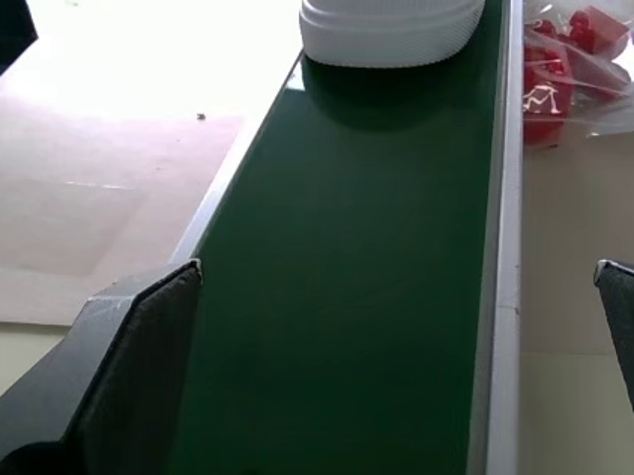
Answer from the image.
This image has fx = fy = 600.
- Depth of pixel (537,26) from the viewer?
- 11.3 inches
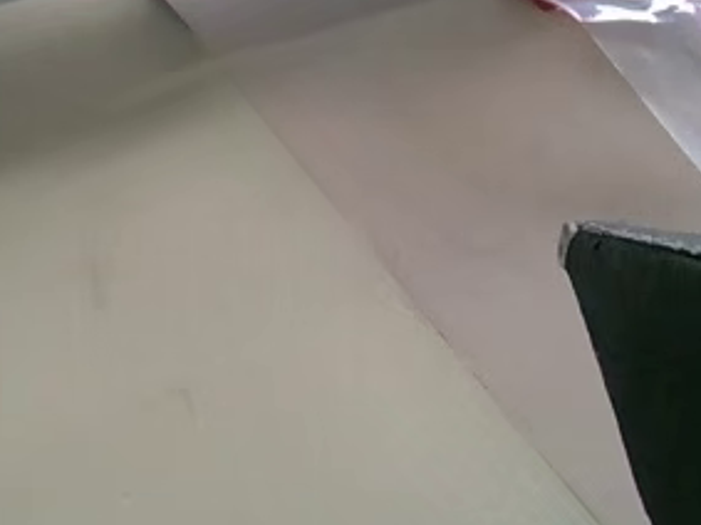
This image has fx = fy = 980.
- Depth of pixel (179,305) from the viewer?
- 11.5 inches
